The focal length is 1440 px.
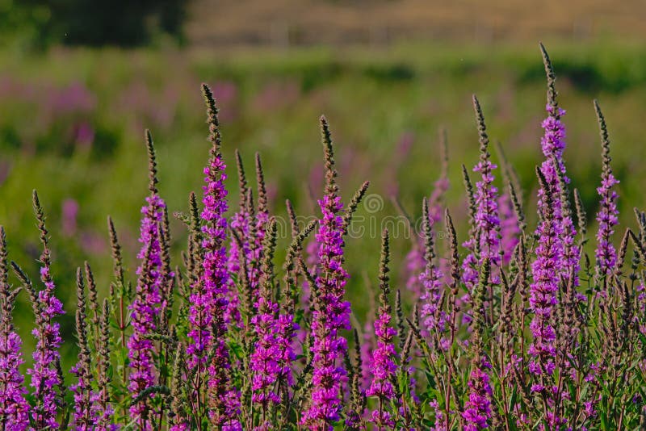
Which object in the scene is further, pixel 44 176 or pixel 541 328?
pixel 44 176

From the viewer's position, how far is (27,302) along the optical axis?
1596cm

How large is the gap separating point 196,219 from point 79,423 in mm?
1126

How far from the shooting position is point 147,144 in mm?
6543

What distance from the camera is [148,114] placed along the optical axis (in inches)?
1126

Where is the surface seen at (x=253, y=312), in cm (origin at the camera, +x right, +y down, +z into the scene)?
(-31, 44, 648)

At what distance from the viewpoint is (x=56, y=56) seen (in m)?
36.9

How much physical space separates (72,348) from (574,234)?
9698 millimetres

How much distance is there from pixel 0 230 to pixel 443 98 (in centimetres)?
3089

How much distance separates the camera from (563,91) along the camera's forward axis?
39.2m

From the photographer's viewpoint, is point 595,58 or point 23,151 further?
point 595,58

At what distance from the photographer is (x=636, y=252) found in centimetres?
678

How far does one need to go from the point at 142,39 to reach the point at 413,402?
173ft

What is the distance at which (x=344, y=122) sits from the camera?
3048 cm

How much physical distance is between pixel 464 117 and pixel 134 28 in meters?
28.6

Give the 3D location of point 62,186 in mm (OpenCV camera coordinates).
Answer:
(-4024, -455, 22219)

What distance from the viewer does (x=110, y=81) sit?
31.9 m

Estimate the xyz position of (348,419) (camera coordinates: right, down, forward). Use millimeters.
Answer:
(113, 906, 6391)

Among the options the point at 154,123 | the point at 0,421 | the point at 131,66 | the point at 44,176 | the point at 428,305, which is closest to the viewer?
the point at 0,421

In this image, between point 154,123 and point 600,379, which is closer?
point 600,379

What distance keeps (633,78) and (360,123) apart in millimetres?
22251

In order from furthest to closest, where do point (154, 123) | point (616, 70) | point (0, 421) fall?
point (616, 70) → point (154, 123) → point (0, 421)

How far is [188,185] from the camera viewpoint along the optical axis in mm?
22656
